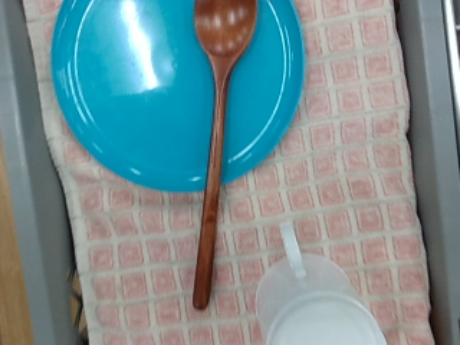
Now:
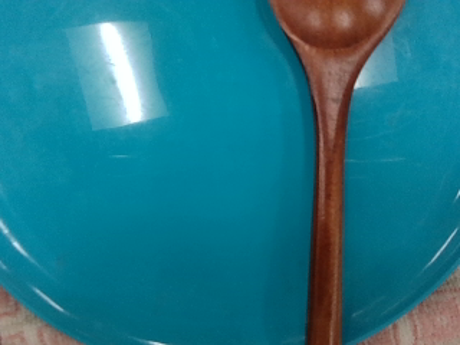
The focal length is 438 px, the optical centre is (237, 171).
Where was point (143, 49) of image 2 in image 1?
[146, 52]
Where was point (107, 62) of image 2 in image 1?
[131, 56]
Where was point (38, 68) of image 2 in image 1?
[102, 57]
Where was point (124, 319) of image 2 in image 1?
[133, 166]
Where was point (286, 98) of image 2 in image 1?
[205, 76]
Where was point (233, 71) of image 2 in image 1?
[184, 63]
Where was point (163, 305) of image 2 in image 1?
[149, 161]
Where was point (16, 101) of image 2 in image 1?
[92, 71]
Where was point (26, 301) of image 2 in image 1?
[93, 155]
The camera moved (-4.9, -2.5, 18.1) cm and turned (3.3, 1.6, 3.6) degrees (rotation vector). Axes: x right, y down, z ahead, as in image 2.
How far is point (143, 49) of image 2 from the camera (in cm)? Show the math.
Same point in image 1: (146, 52)
Lens distortion: small
Without the rotation = (146, 52) rotated by (-3.3, -1.6, -3.6) degrees = (128, 84)
Shift in y = 84 - 49 = 35 px
Pixels from centre = 84 - 171 = -87 px
Depth = (focal length · move down - pixels from centre · move ahead) / shift = (438 · (-2.5) - (-87) · 18.1) / 35 = (-1095 - (-1574.7)) / 35 = 479.7 / 35 = 13.7 cm
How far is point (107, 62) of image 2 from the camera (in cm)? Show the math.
Same point in image 1: (131, 56)
Lens distortion: small
Without the rotation = (131, 56) rotated by (-3.3, -1.6, -3.6) degrees = (113, 89)
Shift in y = 89 - 62 = 27 px
Pixels from centre = 89 - 171 = -82 px
Depth = (focal length · move down - pixels from centre · move ahead) / shift = (438 · (-2.5) - (-82) · 18.1) / 27 = (-1095 - (-1484.2)) / 27 = 389.2 / 27 = 14.4 cm
